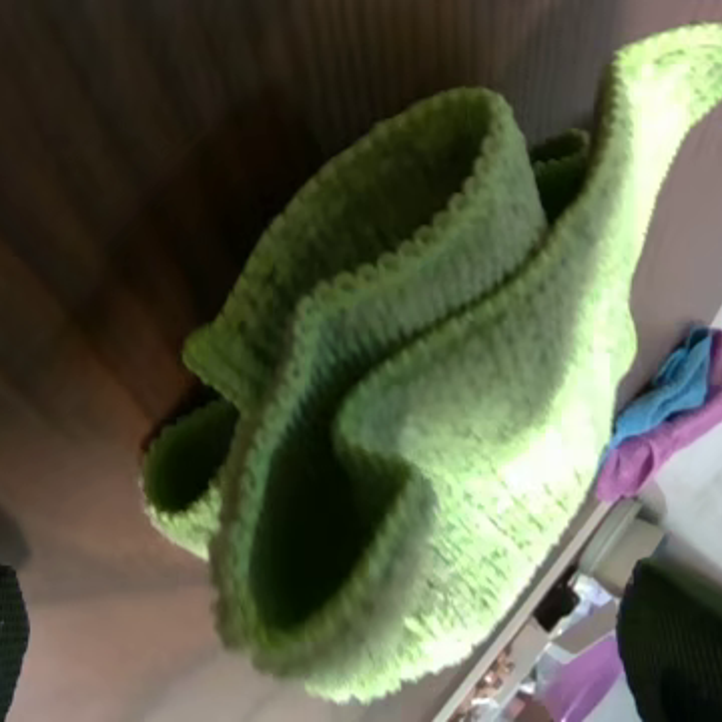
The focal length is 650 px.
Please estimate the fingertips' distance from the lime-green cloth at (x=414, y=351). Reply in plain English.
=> The distance from the fingertips to the lime-green cloth is 0.039 m.
